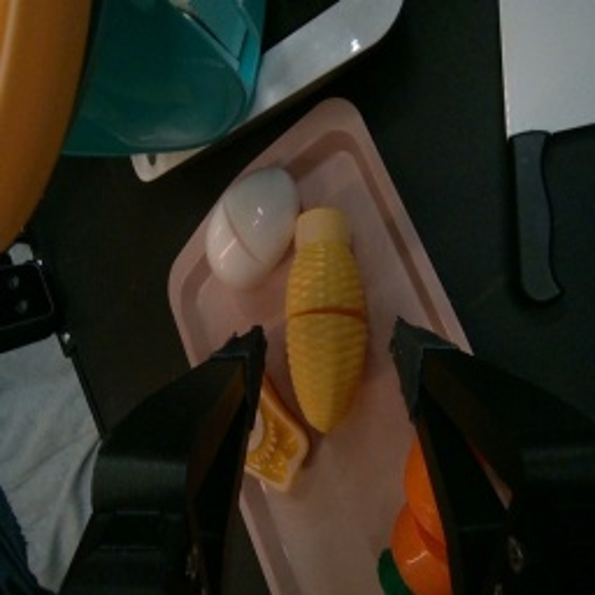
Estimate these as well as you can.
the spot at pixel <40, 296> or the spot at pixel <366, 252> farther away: The spot at pixel <40, 296>
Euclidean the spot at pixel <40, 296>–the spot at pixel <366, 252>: 26 cm
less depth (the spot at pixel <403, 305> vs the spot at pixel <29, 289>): The spot at pixel <403, 305>
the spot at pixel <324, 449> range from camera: 19 cm
